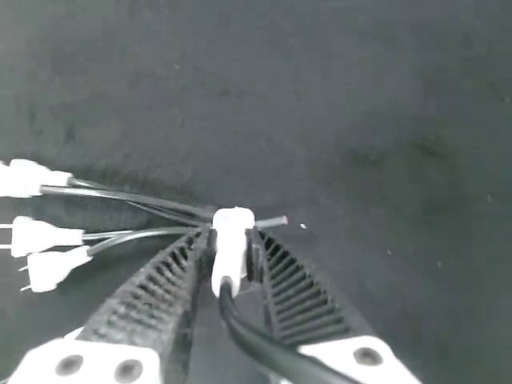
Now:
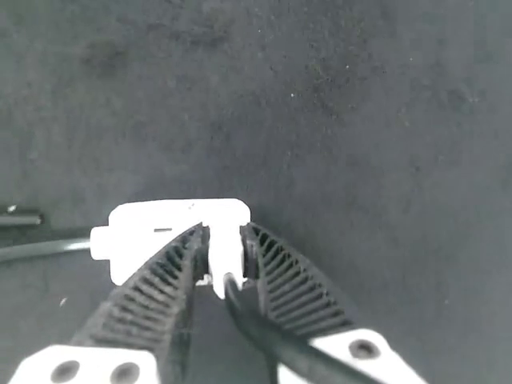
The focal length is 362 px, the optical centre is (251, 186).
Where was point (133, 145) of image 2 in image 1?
[375, 202]
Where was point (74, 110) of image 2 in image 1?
[346, 175]
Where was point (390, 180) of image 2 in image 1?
out of view
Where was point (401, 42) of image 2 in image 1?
out of view
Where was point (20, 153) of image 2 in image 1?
[312, 193]
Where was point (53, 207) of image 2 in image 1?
[322, 228]
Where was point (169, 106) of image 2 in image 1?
[402, 181]
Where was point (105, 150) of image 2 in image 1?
[358, 202]
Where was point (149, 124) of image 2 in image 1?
[387, 191]
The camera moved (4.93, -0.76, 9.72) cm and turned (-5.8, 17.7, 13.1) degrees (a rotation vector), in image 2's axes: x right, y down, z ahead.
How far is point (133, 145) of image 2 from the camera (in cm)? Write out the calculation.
Match in image 1: (375, 202)
Lens distortion: small
Corrected for the turn = (375, 202) rotated by (5.8, -17.7, -13.1) degrees = (256, 151)
Shift in x = 256 - 133 = 123 px
Pixels from centre = 256 - 251 = 5 px
Depth = (focal length * move right - pixels from centre * move ahead) / shift = (362 * 4.93 - 5 * 9.72) / 123 = (1784.66 - 48.6) / 123 = 1736.06 / 123 = 14.1 cm
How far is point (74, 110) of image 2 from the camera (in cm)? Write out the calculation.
Match in image 1: (346, 175)
Lens distortion: small
Corrected for the turn = (346, 175) rotated by (5.8, -17.7, -13.1) degrees = (224, 131)
Shift in x = 224 - 74 = 150 px
Pixels from centre = 224 - 251 = -27 px
Depth = (focal length * move right - pixels from centre * move ahead) / shift = (362 * 4.93 - (-27) * 9.72) / 150 = (1784.66 - (-262.44)) / 150 = 2047.1 / 150 = 13.6 cm
